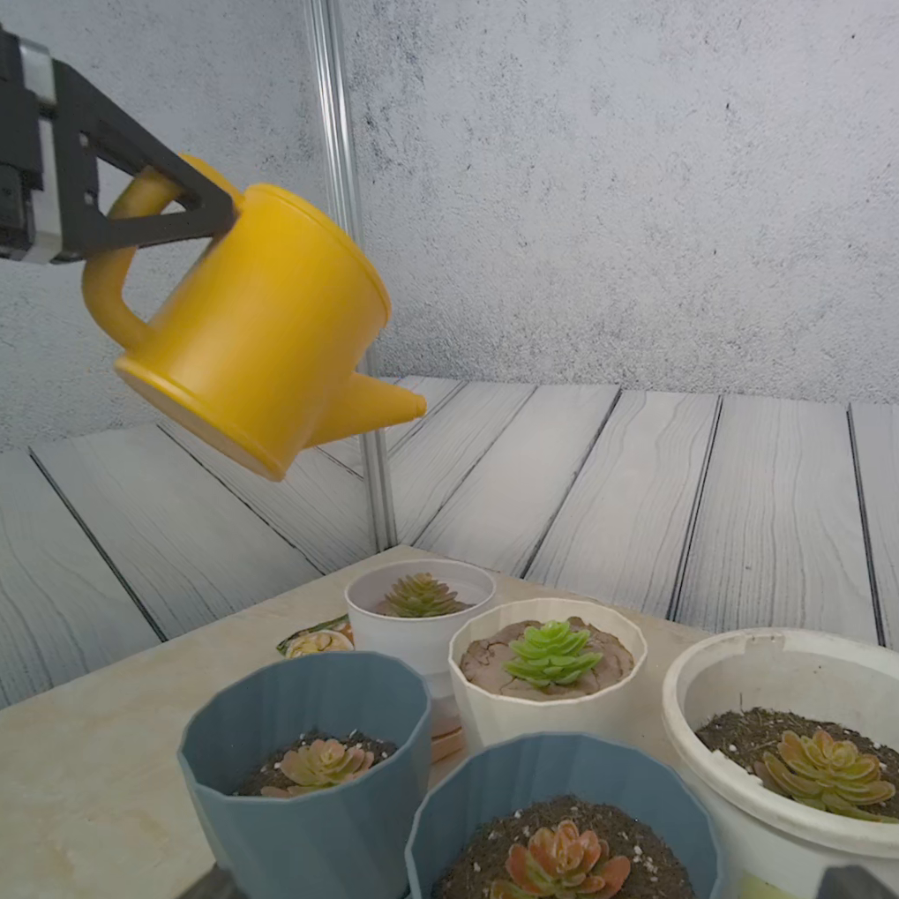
Query: In 3D, how far are the fingertips from the can located at (251, 332) in cm? Reply in plain English.
Result: Close to 27.8 cm.
Query: In 3D, how far are the fingertips from the spout located at (385, 405) in cm? Reply in plain English.
Result: Close to 31.4 cm.
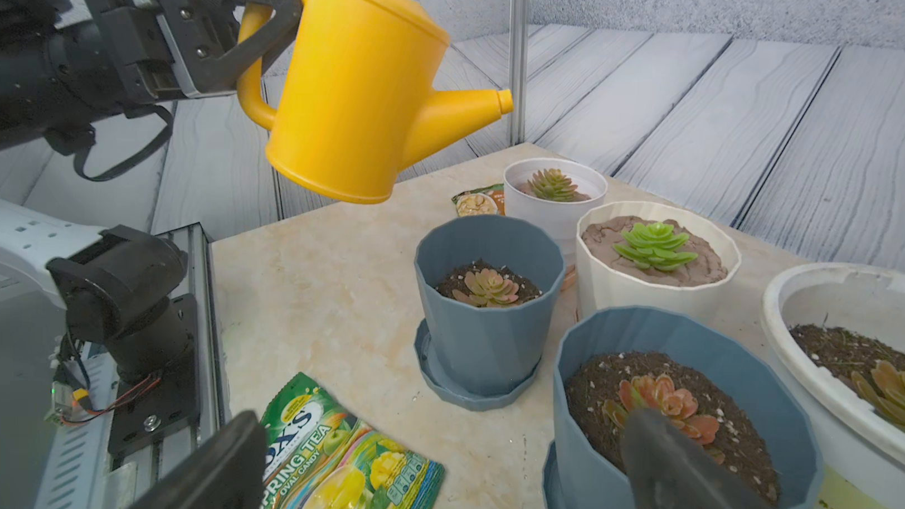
Query: In 3D, how far are the fingertips from the yellow watering can in cm? Reply in plain English.
Result: Close to 18.0 cm.
Query: In 3D, how far are the fingertips from the ribbed cream pot located at (657, 295) in cm? Reply in plain English.
Result: Close to 26.3 cm.
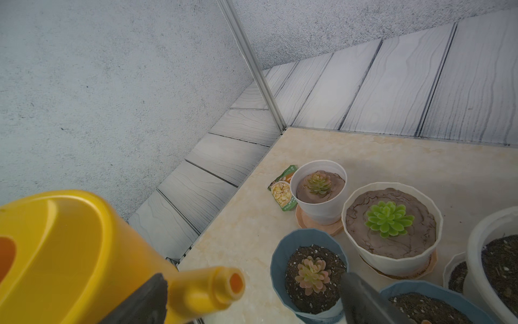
Query: In 3D, how far are the fingertips from the larger white pot located at (392, 258) in cm? Reply in plain English.
Result: Close to 29.3 cm.
Query: In 3D, how far are the fingertips from the small white pot located at (319, 207) in cm? Reply in plain English.
Result: Close to 33.8 cm.
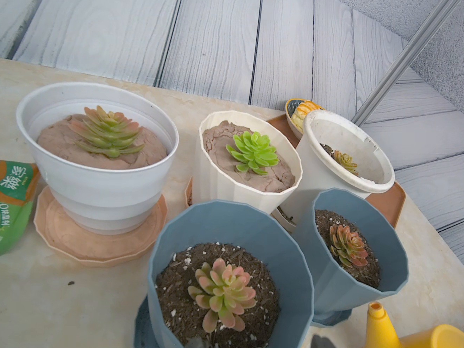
Query: In 3D, how far are the fingertips from the pink-tipped succulent located at (222, 295) in cm? Reply in plain English.
Result: Close to 11.8 cm.
